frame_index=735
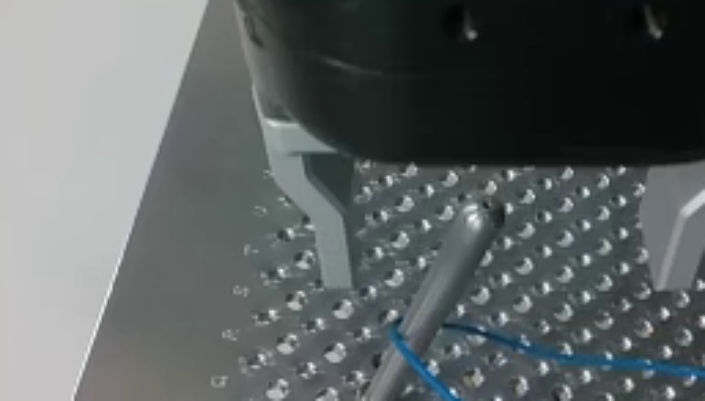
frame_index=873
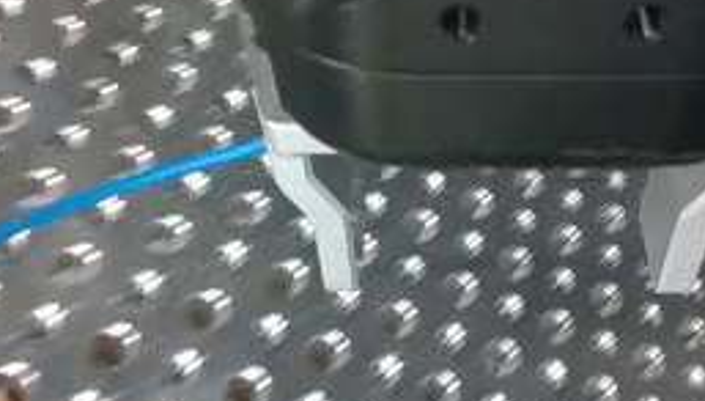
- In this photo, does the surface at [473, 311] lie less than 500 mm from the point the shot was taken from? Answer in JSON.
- {"value": true}
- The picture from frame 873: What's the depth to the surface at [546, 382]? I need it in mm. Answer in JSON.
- {"value_mm": 203}
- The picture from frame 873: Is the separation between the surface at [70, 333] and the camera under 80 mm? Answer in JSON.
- {"value": false}
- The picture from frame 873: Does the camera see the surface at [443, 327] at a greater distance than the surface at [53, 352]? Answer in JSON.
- {"value": true}
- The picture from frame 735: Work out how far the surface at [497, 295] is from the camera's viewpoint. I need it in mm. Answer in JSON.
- {"value_mm": 374}
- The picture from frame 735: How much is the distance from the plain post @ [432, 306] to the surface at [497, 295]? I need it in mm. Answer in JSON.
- {"value_mm": 139}
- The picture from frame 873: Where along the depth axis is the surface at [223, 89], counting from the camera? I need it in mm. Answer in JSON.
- {"value_mm": 220}
